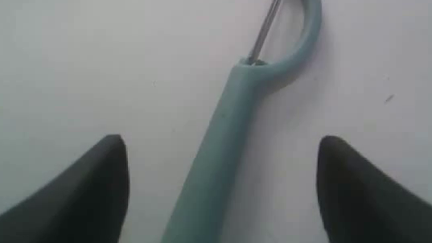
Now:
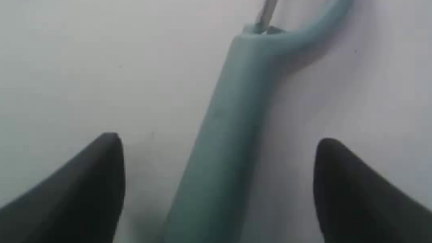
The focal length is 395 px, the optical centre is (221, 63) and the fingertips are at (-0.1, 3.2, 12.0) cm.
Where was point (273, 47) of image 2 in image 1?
[260, 74]
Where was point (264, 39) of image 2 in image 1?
[253, 69]
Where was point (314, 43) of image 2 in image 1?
[287, 72]
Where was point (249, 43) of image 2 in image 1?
[243, 71]
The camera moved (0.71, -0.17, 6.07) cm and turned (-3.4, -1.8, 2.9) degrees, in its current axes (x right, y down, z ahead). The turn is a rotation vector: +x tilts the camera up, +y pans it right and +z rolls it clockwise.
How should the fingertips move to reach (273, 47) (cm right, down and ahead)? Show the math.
In image 1: (260, 74)
Lens distortion: small
Corrected for the turn = (260, 74) rotated by (3.4, 1.8, -2.9) degrees = (272, 48)
Shift in x = 272 - 273 = -1 px, too small to triangulate
Depth ~ 13.1 cm
Right of the camera = (x - centre x) * depth / focal length = (273 - 221) * 13.1 / 395 = 1.7 cm
Down from the camera = (y - centre y) * depth / focal length = (47 - 63) * 13.1 / 395 = -0.5 cm
From the fingertips = (right, down, depth) - fingertips = (1.7, -0.5, 13.1) - (-0.1, 3.2, 12.0) = (1.8, -3.7, 1.1) cm
Between the fingers? no
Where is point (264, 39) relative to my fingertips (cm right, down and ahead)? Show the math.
In image 1: (253, 69)
Lens distortion: small
Corrected for the turn = (253, 69) rotated by (3.4, 1.8, -2.9) degrees = (265, 44)
Shift in y = 44 - 39 = 5 px, too small to triangulate
Depth ~ 13.1 cm
Right of the camera = (x - centre x) * depth / focal length = (264 - 221) * 13.1 / 395 = 1.4 cm
Down from the camera = (y - centre y) * depth / focal length = (39 - 63) * 13.1 / 395 = -0.8 cm
From the fingertips = (right, down, depth) - fingertips = (1.4, -0.8, 13.1) - (-0.1, 3.2, 12.0) = (1.5, -4.0, 1.1) cm
Between the fingers? no
